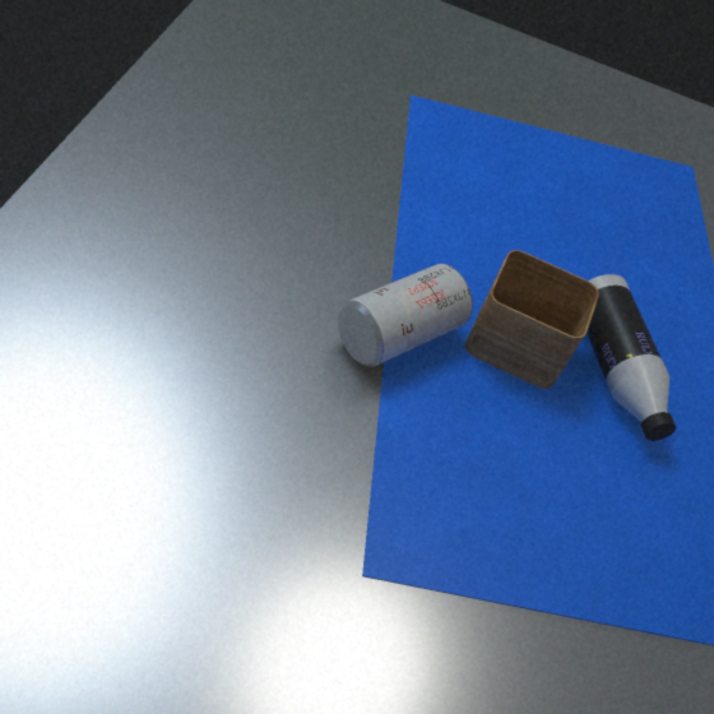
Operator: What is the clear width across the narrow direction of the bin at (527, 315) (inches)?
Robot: 3.2 in
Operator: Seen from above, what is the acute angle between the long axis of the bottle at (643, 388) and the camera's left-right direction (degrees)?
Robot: 80 degrees
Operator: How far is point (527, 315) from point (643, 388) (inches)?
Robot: 5.9 in
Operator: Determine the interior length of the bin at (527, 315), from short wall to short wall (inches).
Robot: 3.7 in
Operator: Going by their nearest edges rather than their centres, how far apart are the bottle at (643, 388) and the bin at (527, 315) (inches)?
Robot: 0.5 in
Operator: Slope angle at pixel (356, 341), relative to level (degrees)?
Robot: 90 degrees
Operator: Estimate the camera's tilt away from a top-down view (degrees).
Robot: 41 degrees
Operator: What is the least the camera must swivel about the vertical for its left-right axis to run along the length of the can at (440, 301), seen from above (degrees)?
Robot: 37 degrees
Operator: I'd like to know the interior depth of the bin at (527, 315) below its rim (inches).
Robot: 3.1 in
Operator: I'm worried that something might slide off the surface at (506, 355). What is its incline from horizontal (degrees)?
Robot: 90 degrees
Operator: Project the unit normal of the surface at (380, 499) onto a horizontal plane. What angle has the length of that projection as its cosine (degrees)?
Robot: 90 degrees
